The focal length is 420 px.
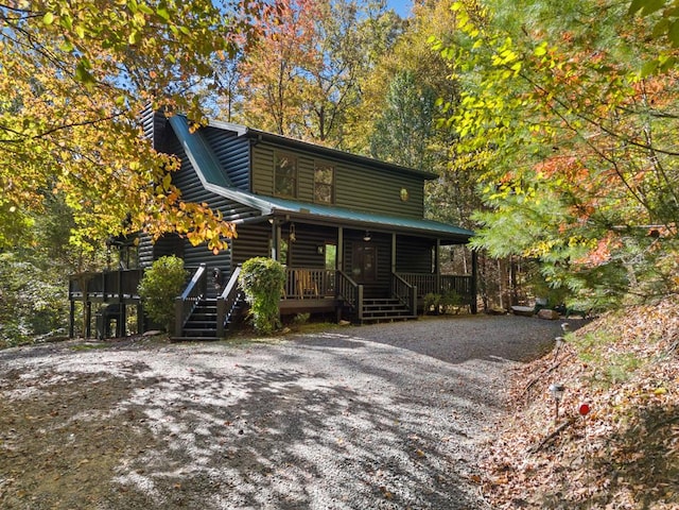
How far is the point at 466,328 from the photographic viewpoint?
11523 millimetres

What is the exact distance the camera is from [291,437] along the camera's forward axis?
427 centimetres

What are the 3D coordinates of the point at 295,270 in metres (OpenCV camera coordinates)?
(-1.28, 0.45, 12.21)

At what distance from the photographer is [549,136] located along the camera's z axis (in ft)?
12.3

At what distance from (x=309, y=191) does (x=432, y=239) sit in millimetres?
5581

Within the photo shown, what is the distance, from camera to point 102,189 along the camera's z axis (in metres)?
5.50

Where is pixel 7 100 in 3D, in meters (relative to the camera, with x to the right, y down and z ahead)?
(-6.07, -2.83, 7.68)

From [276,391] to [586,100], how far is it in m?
4.80

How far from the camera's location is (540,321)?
45.1 feet

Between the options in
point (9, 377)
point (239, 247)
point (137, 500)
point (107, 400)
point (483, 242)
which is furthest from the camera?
point (239, 247)

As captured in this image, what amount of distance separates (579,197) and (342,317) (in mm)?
10596

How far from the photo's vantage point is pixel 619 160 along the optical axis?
3371mm

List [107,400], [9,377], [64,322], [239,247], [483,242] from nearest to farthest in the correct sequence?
[483,242]
[107,400]
[9,377]
[239,247]
[64,322]

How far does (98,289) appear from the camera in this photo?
16.4 m

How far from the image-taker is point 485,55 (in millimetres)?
3863

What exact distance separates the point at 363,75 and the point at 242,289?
2112 cm

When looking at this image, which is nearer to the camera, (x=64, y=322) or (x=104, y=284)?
(x=104, y=284)

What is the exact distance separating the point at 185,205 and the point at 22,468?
8.69ft

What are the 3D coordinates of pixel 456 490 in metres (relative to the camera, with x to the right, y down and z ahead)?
(0.97, 1.95, 3.48)

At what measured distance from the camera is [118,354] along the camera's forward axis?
841cm

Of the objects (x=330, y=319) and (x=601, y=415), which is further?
(x=330, y=319)

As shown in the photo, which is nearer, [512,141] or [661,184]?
[661,184]

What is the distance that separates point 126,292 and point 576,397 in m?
14.1
